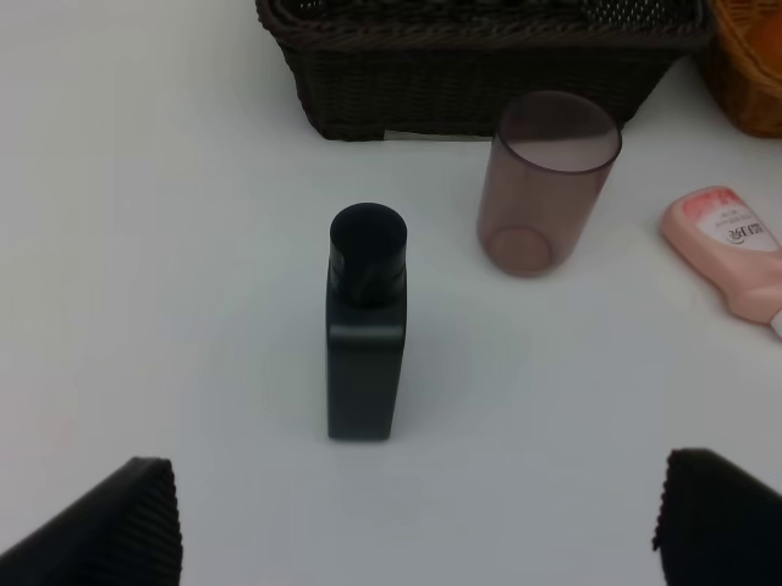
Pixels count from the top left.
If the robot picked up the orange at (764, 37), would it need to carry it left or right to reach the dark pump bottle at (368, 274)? Left
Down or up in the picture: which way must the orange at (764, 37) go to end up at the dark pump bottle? Down
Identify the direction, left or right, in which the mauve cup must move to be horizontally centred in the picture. Left
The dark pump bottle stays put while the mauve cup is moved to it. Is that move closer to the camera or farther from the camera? Closer
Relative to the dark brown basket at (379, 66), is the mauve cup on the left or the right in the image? Right
